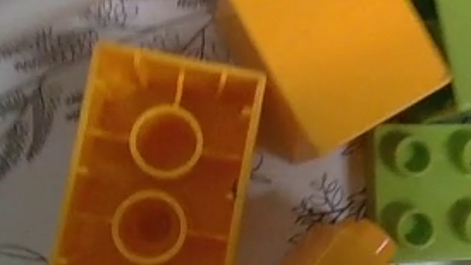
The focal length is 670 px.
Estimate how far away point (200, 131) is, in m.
0.124
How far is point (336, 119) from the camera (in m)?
0.128
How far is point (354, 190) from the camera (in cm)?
16.0
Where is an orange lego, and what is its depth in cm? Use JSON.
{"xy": [167, 131], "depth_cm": 12.7}
